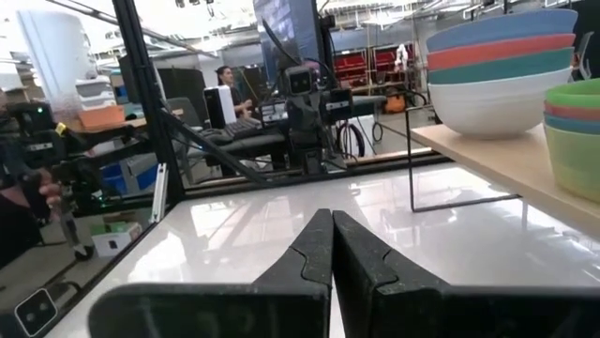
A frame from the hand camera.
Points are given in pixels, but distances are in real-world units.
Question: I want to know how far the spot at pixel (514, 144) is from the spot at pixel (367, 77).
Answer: 177.6 inches

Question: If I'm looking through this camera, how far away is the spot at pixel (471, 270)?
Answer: 15.1 inches

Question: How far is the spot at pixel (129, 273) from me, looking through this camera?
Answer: 20.1 inches

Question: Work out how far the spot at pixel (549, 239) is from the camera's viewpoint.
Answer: 16.5 inches

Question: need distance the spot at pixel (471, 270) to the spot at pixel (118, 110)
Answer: 115.1 inches

